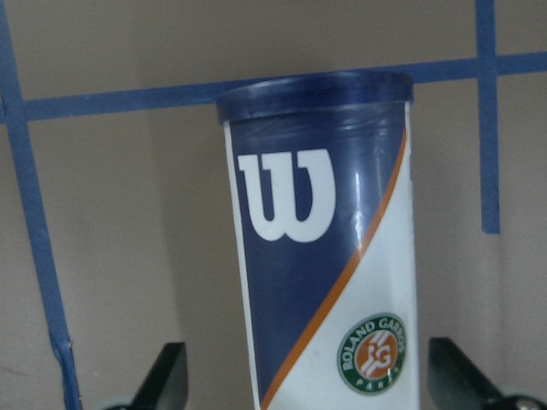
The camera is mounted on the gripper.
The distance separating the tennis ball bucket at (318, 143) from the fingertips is 8cm.
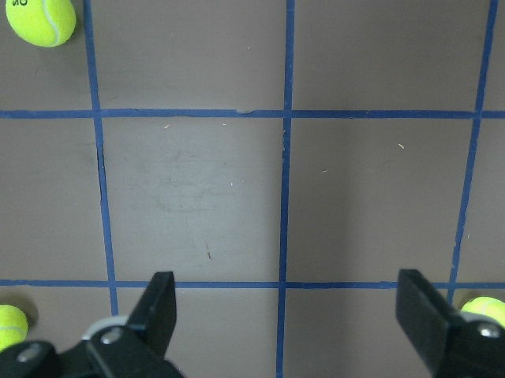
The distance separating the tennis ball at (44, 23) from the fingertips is 39cm.
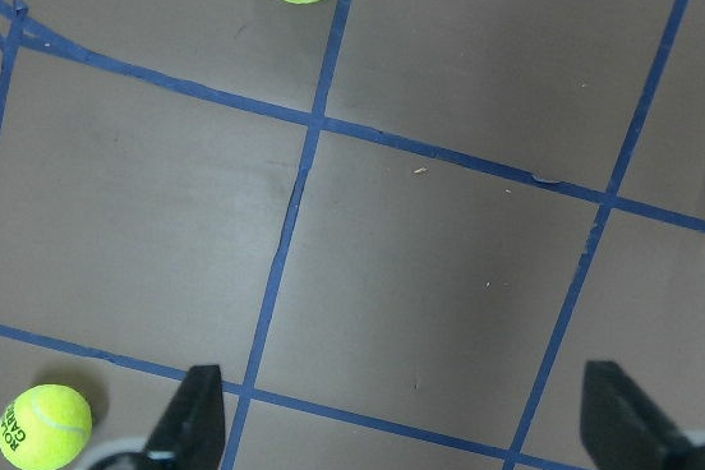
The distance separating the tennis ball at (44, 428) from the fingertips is 40cm.
